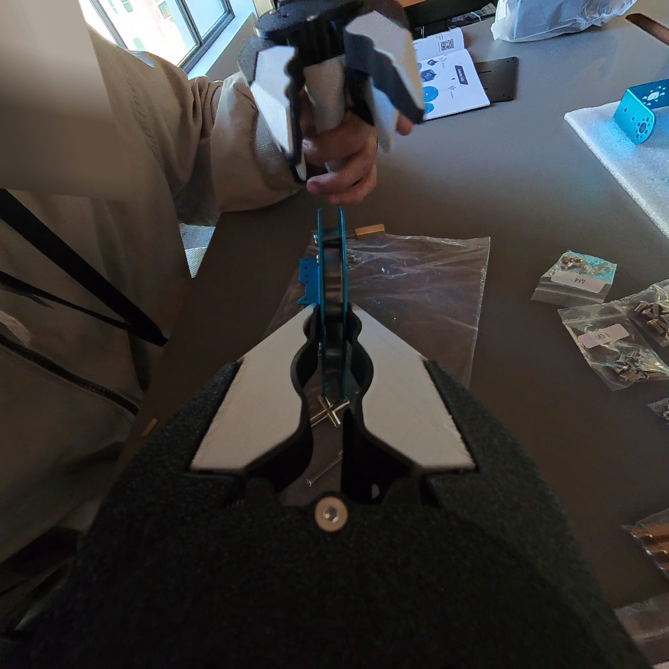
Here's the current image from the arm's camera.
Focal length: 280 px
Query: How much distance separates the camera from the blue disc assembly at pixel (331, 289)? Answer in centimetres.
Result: 13.1 cm
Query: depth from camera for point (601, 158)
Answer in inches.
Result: 10.9 in
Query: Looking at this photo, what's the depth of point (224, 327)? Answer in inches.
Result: 11.0 in
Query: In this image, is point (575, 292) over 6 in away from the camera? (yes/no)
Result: yes
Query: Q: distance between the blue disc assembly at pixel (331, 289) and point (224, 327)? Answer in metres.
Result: 0.184 m
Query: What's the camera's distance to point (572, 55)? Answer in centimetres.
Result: 39.2 cm
